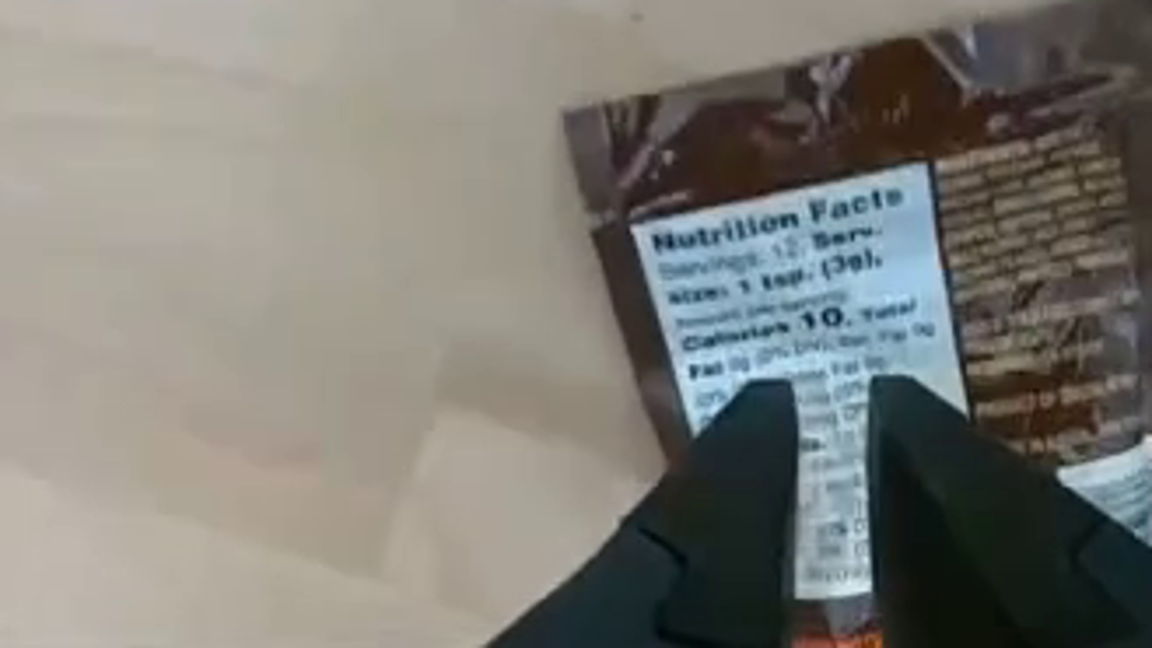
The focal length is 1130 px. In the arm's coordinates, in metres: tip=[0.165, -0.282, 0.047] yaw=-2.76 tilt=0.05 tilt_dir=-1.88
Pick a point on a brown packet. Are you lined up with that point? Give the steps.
Brown packet: pixel (880, 208)
Spot straight below the gripper: (784, 243)
Gap right in the image ≈ 0.014 m
Gap up in the image ≈ 0.004 m
Image right, in the arm's axes = (cos(yaw), sin(yaw)) = (cos(-2.76), sin(-2.76)) = (-0.928, -0.372)
Image up, in the arm's axes = (-sin(yaw), cos(yaw)) = (0.372, -0.928)
Move = gap right × image right + gap up × image up = 0.014 × (-0.928, -0.372) + 0.004 × (0.372, -0.928) = (-0.012, -0.009) m
New position = tip + move = (0.165, -0.282) + (-0.012, -0.009) = (0.153, -0.291) m
Length of the move = √((-0.012)² + (-0.009)²) = 0.015 m
Lined up (within 0.02 m)? 0.015 < 0.02, so yes
